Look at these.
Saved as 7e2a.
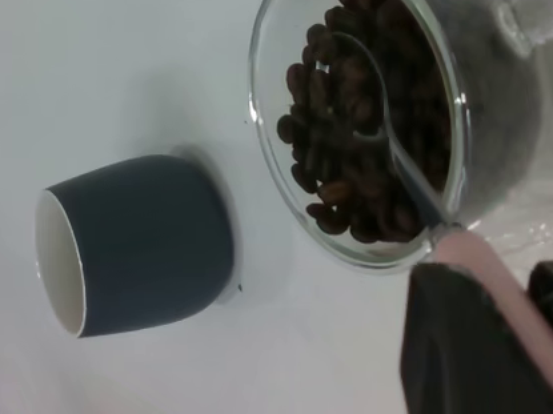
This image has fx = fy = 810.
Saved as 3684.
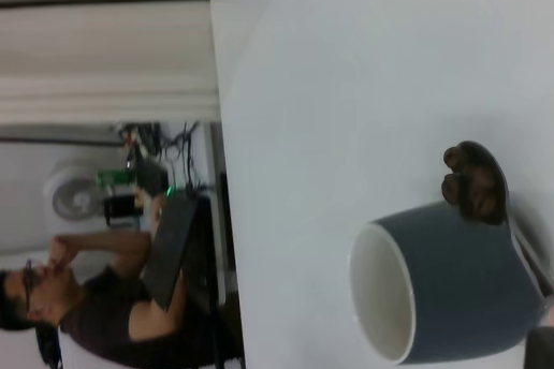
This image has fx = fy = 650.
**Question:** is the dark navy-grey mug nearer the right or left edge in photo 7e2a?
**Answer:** Left.

